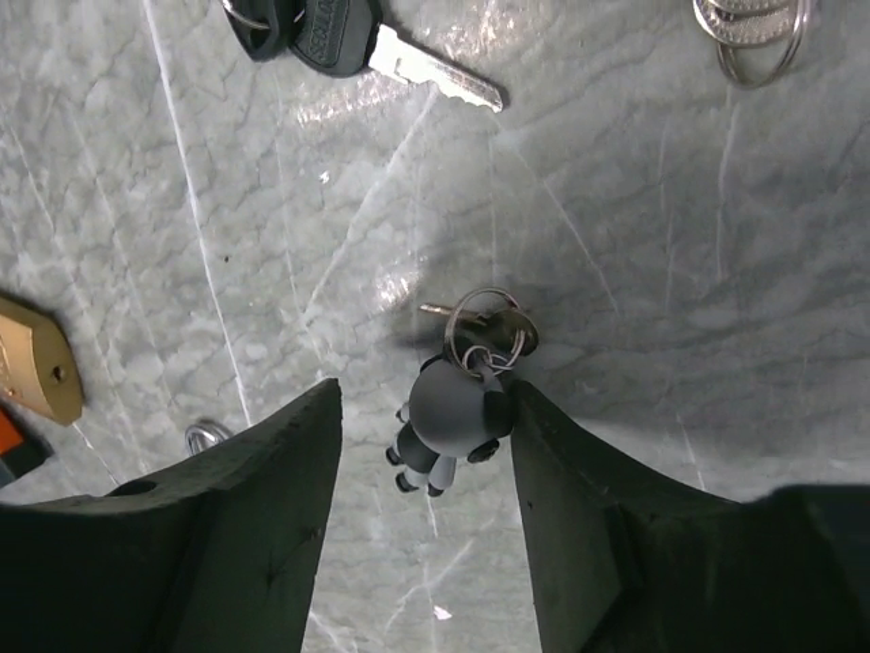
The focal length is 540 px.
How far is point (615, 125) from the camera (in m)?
0.108
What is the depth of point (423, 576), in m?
0.214
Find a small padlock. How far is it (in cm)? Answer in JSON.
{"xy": [37, 363], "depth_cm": 22.3}
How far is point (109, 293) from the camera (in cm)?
20.3
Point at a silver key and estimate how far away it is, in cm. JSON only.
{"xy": [400, 60], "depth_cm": 11.6}
